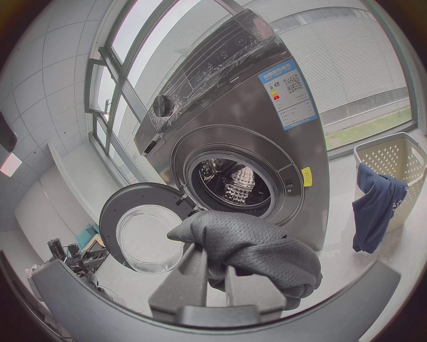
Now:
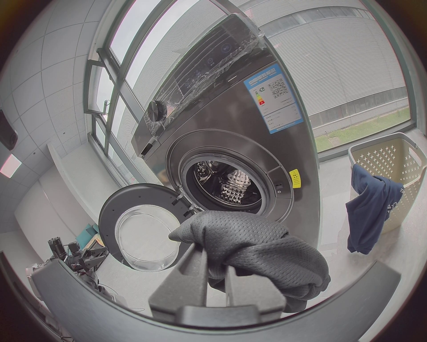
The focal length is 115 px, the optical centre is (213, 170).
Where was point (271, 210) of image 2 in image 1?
[279, 209]
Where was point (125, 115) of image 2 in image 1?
[126, 115]
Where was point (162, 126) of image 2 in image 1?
[168, 122]
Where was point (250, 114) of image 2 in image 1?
[263, 109]
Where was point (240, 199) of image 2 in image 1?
[245, 199]
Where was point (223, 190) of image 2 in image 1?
[227, 190]
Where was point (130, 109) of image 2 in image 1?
[132, 108]
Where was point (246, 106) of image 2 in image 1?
[260, 101]
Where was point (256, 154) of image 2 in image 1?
[268, 151]
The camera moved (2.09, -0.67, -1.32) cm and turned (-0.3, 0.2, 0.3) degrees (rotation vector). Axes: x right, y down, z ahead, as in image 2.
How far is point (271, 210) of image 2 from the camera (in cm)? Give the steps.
In image 1: (279, 209)
Lens distortion: too large to triangulate
Depth by eye ≈ 33.2 cm
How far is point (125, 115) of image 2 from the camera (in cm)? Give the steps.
In image 1: (126, 115)
Lens distortion: too large to triangulate
Depth by eye ≈ 150.5 cm
